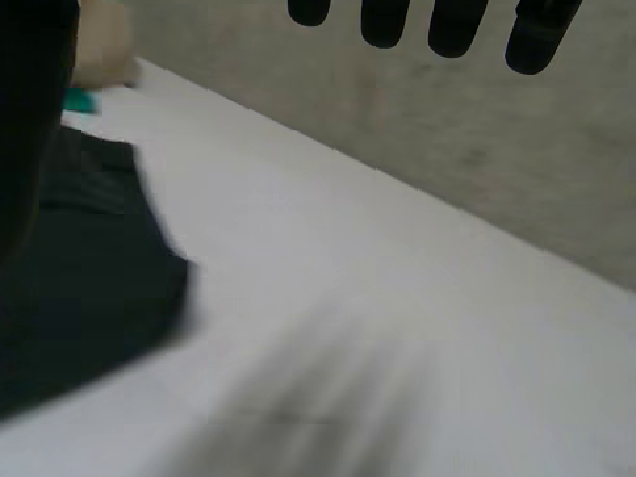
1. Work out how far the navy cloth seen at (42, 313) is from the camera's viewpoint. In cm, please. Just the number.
28.0
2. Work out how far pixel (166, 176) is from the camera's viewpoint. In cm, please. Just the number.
48.9
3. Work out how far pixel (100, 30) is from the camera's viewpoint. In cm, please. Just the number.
63.4
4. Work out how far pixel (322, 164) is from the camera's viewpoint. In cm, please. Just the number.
69.4
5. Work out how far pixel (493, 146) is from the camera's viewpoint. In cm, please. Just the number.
69.0
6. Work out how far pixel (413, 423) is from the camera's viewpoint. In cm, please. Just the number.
31.1
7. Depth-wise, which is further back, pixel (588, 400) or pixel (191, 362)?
pixel (588, 400)
